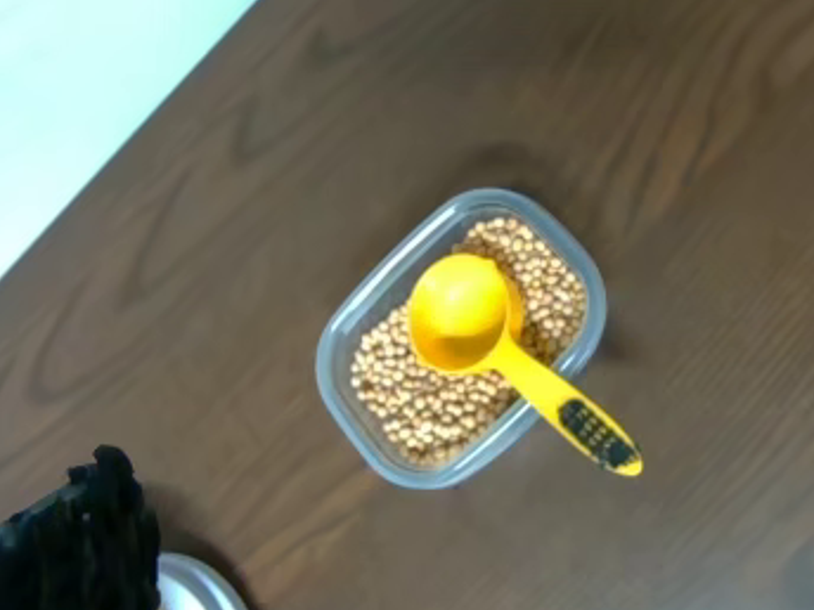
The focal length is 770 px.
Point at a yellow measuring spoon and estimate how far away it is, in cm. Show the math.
Location: (467, 313)
Edges: (423, 277), (620, 474)
Apparent span = √((620 − 423)² + (474 − 277)²) = 279 px
Real span ≈ 15.3 cm
Distance = focal length × real span / apparent span = 770 × 15.3 / 279 = 42.2 cm
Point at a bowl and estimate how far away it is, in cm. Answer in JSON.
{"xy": [476, 206], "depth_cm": 43.0}
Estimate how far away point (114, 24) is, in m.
0.54
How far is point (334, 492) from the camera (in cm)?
48.7
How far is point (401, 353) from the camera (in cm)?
44.2
